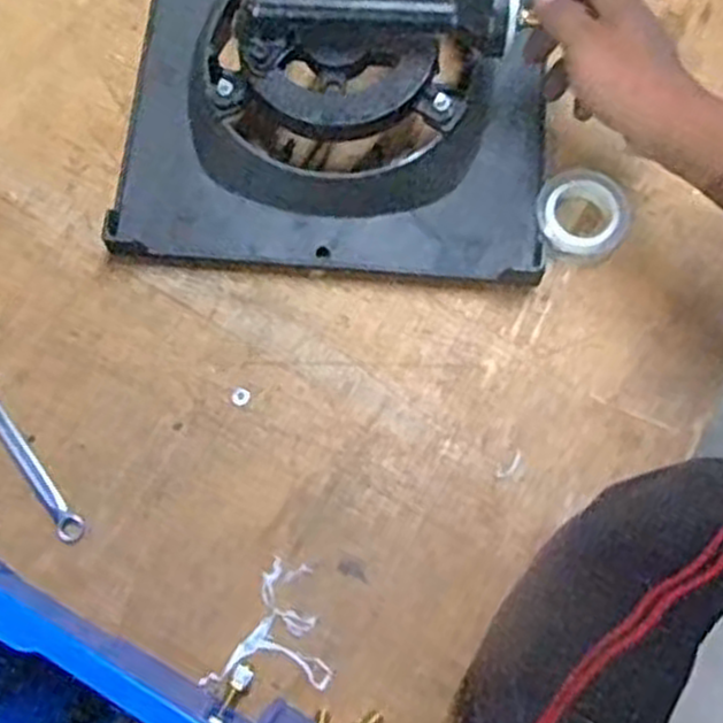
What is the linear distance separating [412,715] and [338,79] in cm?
40.8

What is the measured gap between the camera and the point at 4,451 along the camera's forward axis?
0.58 meters

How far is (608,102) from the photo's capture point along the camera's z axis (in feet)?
1.69

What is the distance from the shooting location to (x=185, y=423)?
1.941 ft

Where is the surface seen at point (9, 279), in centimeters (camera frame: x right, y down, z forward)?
(-24.9, -5.8, 61.3)

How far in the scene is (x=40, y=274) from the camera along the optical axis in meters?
0.61

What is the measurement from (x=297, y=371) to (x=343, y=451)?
63 mm

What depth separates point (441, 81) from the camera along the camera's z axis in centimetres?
63.4

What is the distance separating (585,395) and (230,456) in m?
0.24

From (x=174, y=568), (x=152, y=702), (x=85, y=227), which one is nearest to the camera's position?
(x=152, y=702)

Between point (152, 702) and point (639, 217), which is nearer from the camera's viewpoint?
point (152, 702)

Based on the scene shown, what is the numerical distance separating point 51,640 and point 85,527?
17.9 centimetres

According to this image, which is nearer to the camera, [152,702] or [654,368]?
[152,702]

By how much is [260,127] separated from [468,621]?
369mm

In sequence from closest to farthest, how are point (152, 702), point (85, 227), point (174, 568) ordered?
1. point (152, 702)
2. point (174, 568)
3. point (85, 227)

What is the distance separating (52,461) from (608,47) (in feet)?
1.41

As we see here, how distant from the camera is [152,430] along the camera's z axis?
59.0 centimetres

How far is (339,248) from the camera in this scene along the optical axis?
608 millimetres

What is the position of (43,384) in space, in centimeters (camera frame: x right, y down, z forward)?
(-21.7, 1.6, 59.2)

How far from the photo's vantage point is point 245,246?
60.3cm

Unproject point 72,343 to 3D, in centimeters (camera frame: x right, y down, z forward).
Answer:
(-19.9, -1.3, 60.1)

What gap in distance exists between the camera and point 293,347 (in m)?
0.61

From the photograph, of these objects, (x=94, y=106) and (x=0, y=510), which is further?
(x=94, y=106)
